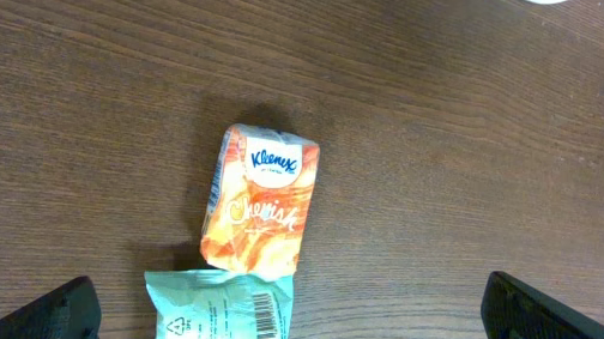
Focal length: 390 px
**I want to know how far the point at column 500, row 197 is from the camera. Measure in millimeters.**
321 mm from the camera.

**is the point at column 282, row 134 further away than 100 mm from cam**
yes

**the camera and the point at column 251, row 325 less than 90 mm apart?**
no

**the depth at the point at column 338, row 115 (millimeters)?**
Estimated at 251 mm.

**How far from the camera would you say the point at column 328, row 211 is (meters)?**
About 0.257 m from the camera.

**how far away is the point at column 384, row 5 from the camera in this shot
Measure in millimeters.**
Somewhere near 255 mm.

